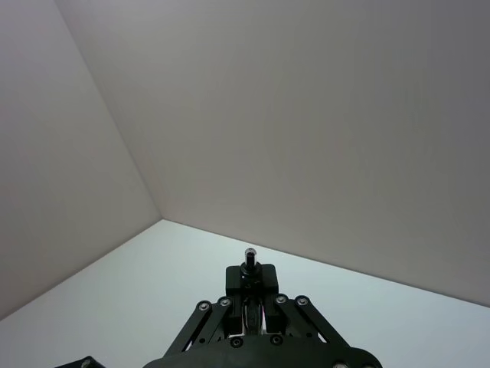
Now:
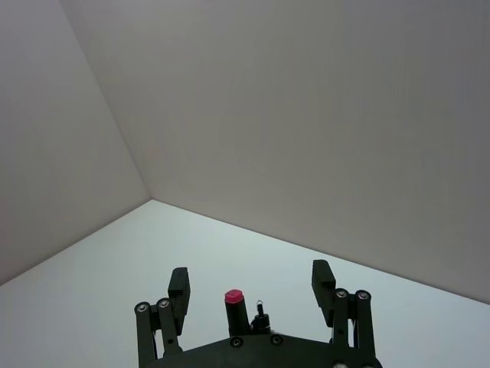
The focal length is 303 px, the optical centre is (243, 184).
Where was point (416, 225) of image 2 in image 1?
[411, 233]
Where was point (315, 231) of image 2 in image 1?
[320, 244]
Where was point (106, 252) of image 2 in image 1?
[122, 272]
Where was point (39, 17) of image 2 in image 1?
[58, 56]
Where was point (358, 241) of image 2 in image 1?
[360, 251]
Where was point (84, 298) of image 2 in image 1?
[102, 316]
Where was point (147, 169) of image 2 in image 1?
[158, 191]
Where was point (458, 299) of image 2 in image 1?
[457, 303]
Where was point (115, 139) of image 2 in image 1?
[127, 163]
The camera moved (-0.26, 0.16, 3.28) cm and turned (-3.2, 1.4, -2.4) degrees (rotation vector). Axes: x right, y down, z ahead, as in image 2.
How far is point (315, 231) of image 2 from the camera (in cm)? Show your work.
In image 1: (320, 244)
Lens distortion: small
With the camera's turn undone = (320, 244) rotated by (3.2, -1.4, 2.4) degrees = (309, 229)
Parallax in x = 309 - 315 = -6 px, too small to triangulate
Depth ~ 47.3 cm
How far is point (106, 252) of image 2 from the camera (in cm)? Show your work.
In image 1: (122, 272)
Lens distortion: small
With the camera's turn undone = (122, 272) rotated by (3.2, -1.4, 2.4) degrees = (112, 249)
Parallax in x = 112 - 106 = 6 px, too small to triangulate
Depth ~ 67.4 cm
